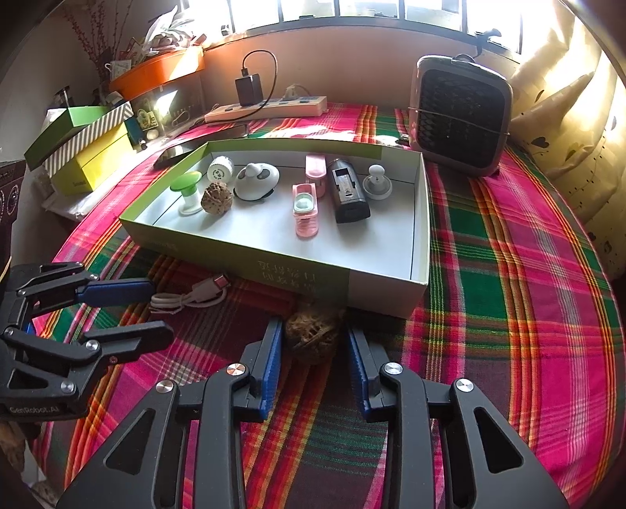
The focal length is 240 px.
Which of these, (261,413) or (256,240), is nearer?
(261,413)

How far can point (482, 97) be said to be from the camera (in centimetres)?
15.2

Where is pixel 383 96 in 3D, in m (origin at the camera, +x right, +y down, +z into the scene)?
(0.161, -0.369, 0.428)

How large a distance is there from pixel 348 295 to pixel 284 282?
37mm

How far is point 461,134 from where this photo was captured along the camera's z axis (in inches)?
7.65

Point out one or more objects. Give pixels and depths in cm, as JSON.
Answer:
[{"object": "green box", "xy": [344, 283], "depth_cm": 11.9}, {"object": "brown walnut", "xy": [311, 340], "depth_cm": 10.5}, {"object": "pink-grey fan heater", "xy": [462, 118], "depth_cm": 18.2}]

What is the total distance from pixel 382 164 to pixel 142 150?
53.3cm

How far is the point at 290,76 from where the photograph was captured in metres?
0.454

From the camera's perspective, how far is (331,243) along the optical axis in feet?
0.557

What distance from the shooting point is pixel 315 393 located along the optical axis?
0.109 m

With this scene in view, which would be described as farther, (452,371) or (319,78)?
(319,78)

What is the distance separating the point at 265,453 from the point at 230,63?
0.742 metres

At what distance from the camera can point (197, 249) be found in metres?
0.145

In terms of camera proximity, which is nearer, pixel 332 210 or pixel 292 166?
pixel 332 210

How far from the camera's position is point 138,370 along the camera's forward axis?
0.116m

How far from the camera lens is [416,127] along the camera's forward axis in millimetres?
223

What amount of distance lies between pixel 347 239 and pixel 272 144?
0.136 metres

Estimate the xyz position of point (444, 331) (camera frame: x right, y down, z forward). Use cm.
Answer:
(7.8, 4.0, 12.2)
